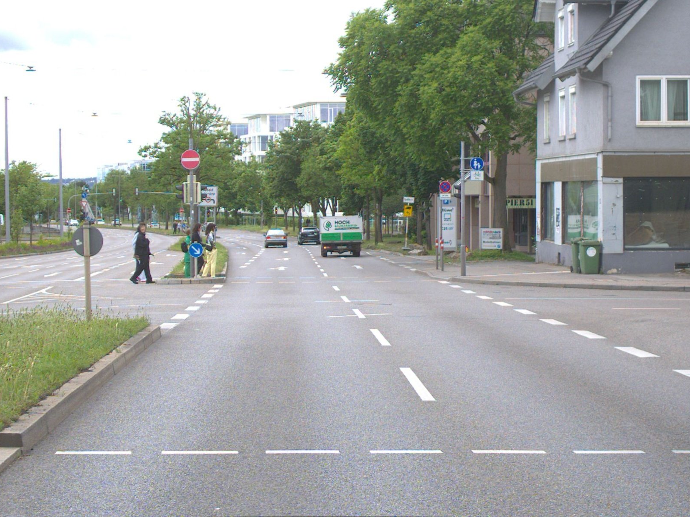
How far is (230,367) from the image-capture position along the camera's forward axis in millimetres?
15925

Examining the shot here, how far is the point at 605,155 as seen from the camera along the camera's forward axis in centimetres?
4518

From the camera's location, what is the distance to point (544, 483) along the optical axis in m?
9.03

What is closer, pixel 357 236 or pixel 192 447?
pixel 192 447

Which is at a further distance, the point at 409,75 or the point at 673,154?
the point at 409,75

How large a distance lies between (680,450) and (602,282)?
28.5m

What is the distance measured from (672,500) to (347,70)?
55.4m

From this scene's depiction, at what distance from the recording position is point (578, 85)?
49.4 m

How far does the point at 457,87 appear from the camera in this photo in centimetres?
5868

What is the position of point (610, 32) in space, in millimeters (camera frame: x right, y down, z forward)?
(8422, -7122, 47032)

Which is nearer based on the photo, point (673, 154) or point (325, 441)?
point (325, 441)

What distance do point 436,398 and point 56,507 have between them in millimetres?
5735

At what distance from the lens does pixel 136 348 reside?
54.7ft

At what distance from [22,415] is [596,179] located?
37810mm

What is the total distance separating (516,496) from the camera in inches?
336

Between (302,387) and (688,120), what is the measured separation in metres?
31.8

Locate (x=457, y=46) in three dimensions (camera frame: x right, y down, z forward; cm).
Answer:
(462, -863, 6059)

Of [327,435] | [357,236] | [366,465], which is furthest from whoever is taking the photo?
[357,236]

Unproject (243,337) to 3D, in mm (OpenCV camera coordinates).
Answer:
(-1382, 1071, 20043)

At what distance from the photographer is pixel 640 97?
43720 millimetres

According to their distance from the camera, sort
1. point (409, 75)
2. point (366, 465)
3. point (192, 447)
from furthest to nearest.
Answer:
point (409, 75)
point (192, 447)
point (366, 465)

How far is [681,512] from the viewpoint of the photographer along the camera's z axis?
8.16m

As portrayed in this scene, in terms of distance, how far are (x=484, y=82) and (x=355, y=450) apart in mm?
48476
